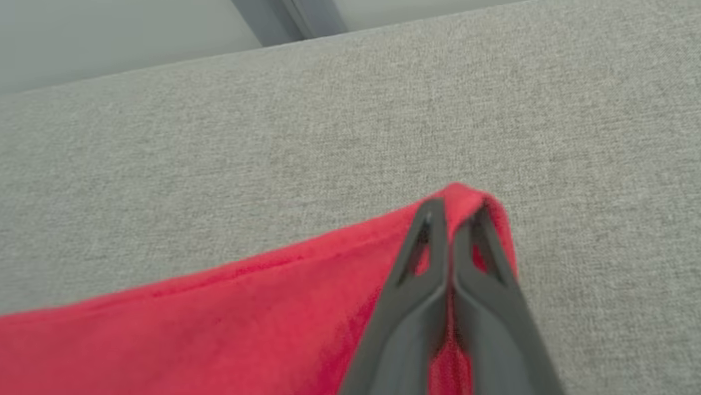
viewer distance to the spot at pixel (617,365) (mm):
137
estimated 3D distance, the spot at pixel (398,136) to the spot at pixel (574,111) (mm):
71
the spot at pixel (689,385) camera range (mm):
129
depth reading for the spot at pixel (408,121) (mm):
205
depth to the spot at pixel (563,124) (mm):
180
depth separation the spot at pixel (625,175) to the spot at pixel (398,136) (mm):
40
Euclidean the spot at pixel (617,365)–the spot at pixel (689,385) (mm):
20
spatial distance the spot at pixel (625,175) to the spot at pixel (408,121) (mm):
88
